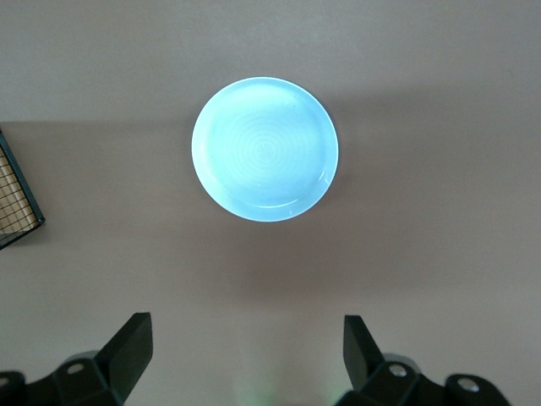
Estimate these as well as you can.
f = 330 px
> how much further does the gripper need to advance to be level with the light blue dish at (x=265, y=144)
Report lengths in centimetres.
27.4 centimeters.
> Aligning with the light blue dish. Lateral correction? Vertical correction? Report lengths in centimetres.
0.5 centimeters to the right, 10.6 centimeters up.
